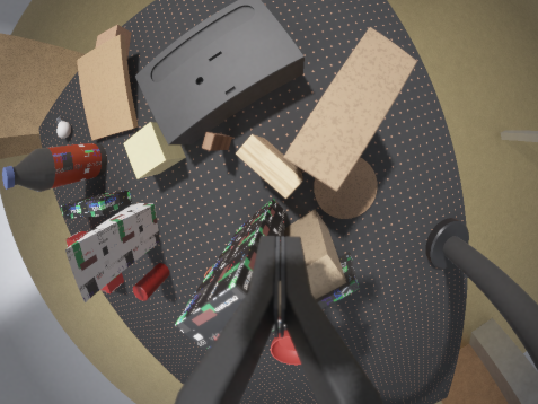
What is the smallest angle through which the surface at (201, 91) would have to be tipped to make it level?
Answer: Approximately 0 degrees.
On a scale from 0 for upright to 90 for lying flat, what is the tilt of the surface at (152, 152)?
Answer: Approximately 90 degrees.
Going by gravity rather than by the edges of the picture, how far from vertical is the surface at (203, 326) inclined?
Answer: Approximately 90 degrees.
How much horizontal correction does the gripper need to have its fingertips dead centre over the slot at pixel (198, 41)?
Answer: Approximately 217 mm.
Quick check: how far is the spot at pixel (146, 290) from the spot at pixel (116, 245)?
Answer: Approximately 95 mm.
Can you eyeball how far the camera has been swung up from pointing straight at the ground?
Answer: Approximately 16 degrees.
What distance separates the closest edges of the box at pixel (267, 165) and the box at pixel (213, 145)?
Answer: Approximately 34 mm.
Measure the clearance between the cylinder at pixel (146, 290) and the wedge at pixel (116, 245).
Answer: Approximately 43 mm.
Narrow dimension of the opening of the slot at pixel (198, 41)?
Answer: Approximately 29 mm.
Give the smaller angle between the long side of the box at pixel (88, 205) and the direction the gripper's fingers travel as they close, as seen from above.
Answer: Approximately 6 degrees.
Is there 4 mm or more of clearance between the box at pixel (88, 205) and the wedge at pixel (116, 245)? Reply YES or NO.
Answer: YES.
